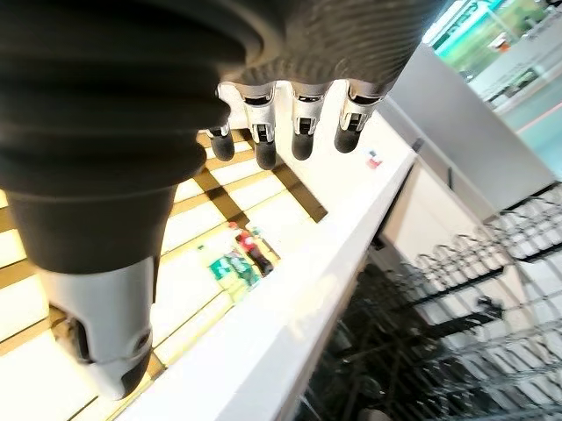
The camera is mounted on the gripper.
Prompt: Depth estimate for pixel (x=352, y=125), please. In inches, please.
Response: 5.7 inches

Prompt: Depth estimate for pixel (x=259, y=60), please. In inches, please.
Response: 2.4 inches

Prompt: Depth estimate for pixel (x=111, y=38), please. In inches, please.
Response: 1.3 inches

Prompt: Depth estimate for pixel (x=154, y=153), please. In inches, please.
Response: 1.8 inches

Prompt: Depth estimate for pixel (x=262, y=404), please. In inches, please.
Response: 6.8 inches

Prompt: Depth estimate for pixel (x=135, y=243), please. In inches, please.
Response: 2.0 inches

